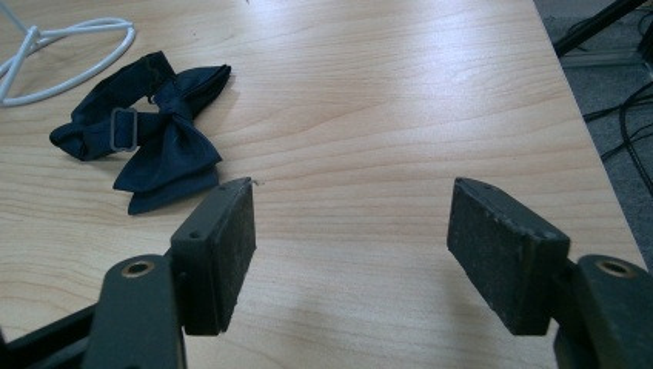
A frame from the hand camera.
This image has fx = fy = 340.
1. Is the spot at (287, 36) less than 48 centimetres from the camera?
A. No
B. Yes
B
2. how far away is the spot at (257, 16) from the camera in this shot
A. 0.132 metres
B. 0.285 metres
B
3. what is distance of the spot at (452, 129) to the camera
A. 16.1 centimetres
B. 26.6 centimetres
A
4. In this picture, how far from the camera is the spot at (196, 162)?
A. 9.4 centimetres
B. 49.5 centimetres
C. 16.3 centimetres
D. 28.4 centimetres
C
